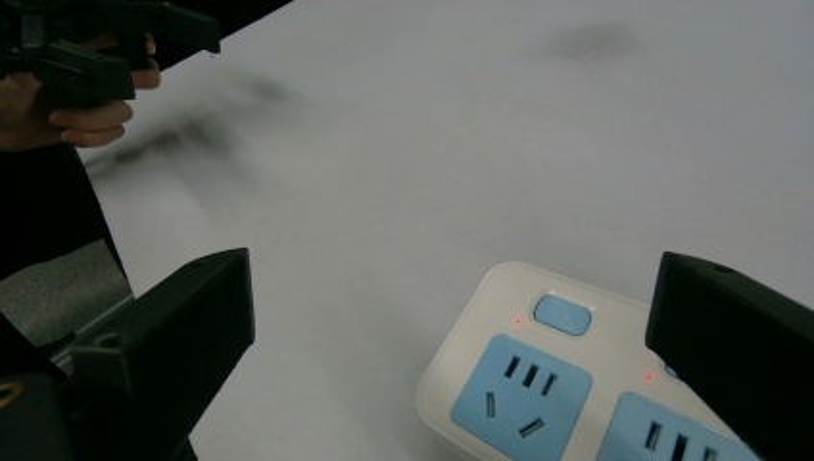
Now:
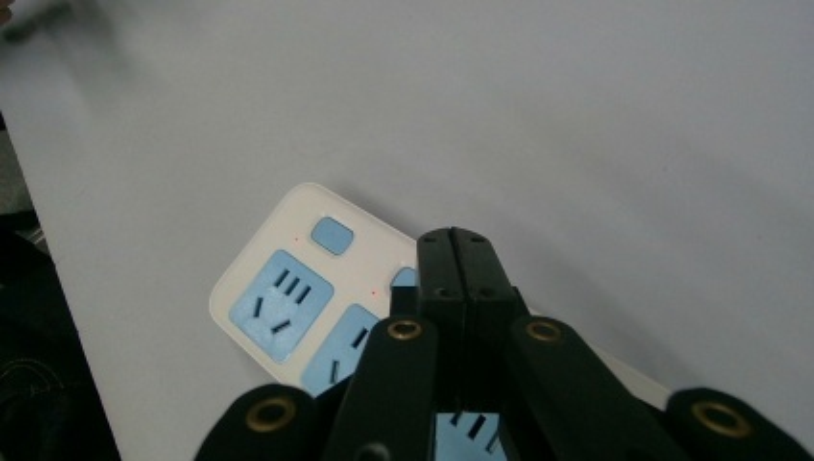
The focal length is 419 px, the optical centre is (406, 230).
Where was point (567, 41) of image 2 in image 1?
[722, 131]
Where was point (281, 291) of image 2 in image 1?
[516, 382]
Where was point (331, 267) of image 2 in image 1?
[575, 350]
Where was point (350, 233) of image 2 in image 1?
[584, 310]
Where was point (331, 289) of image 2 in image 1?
[586, 375]
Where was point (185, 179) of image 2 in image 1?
[322, 275]
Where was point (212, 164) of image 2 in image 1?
[352, 259]
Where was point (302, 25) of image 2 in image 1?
[428, 133]
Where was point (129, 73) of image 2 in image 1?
[246, 182]
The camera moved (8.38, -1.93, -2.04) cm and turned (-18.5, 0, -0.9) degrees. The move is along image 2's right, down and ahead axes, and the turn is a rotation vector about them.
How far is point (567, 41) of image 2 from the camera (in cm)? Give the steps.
In image 1: (722, 131)
Lens distortion: small
With the camera's turn undone = (722, 131) rotated by (18.5, 0, 0.9) degrees = (770, -24)
Shift in x = 770 - 567 = 203 px
Pixels from centre = 770 - 406 = 364 px
Depth = (focal length * move right - pixels from centre * move ahead) / shift = (419 * 8.38 - 364 * (-2.04)) / 203 = (3511.22 - (-742.56)) / 203 = 4253.78 / 203 = 21.0 cm
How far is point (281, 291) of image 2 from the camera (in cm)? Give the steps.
In image 1: (516, 382)
Lens distortion: small
With the camera's turn undone = (516, 382) rotated by (18.5, 0, 0.9) degrees = (508, 242)
Shift in x = 508 - 281 = 227 px
Pixels from centre = 508 - 406 = 102 px
Depth = (focal length * move right - pixels from centre * move ahead) / shift = (419 * 8.38 - 102 * (-2.04)) / 227 = (3511.22 - (-208.08)) / 227 = 3719.3 / 227 = 16.4 cm
